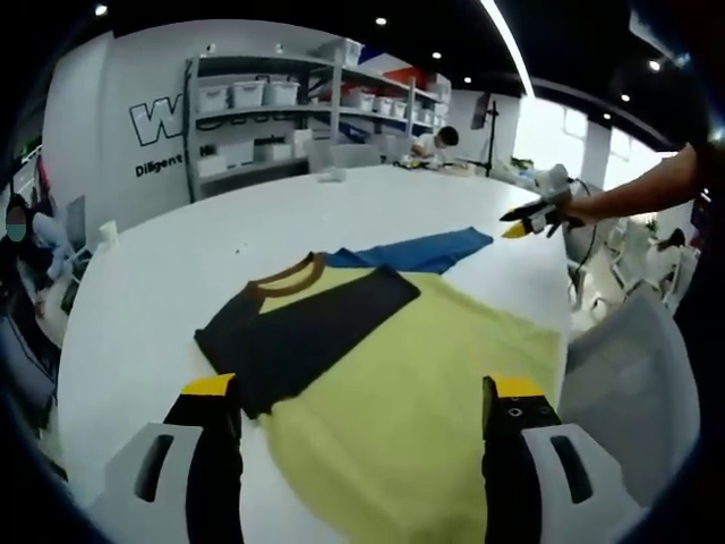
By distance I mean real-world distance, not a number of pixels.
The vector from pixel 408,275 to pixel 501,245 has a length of 32cm.
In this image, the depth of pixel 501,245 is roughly 54cm.
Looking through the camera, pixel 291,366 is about 23cm away.
